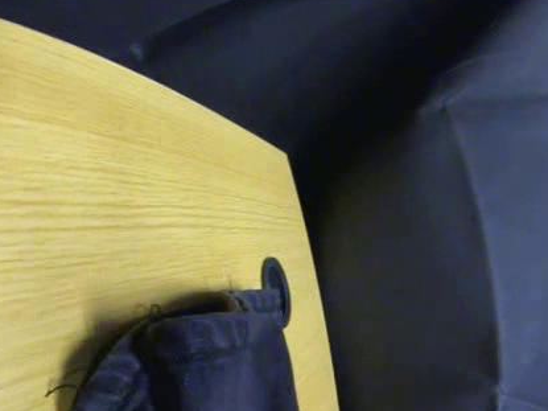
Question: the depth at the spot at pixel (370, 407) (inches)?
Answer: 14.9

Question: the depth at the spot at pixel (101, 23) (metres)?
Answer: 0.437

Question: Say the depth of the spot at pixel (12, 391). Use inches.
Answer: 3.8

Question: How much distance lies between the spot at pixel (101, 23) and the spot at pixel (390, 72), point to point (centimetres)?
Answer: 32.7

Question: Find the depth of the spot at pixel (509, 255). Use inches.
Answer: 14.1

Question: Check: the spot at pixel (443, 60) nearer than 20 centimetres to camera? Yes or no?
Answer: No.

